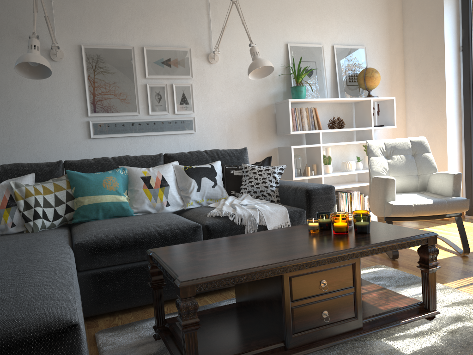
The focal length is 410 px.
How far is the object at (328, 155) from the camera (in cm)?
389.1
